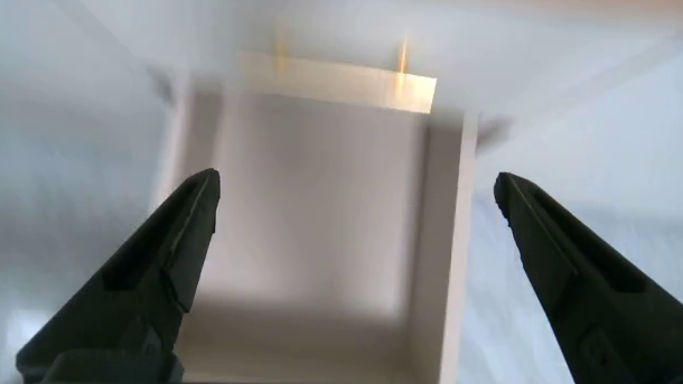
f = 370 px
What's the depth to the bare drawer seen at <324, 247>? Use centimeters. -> 57.0 cm
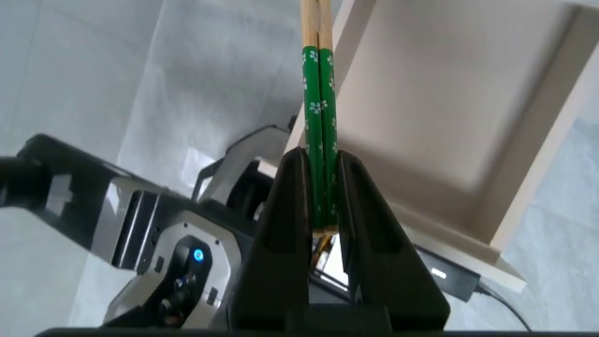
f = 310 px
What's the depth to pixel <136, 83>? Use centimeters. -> 117.8 cm
